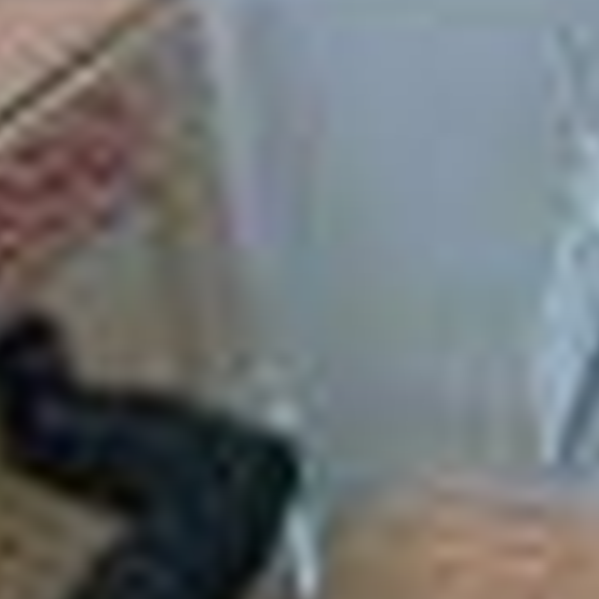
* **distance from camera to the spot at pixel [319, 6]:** 18.2in.
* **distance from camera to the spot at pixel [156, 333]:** 15.5in.
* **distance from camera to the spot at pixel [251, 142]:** 19.7in.
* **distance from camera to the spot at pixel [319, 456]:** 21.8in.
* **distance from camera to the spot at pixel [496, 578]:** 19.1in.
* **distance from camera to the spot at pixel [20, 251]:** 13.2in.
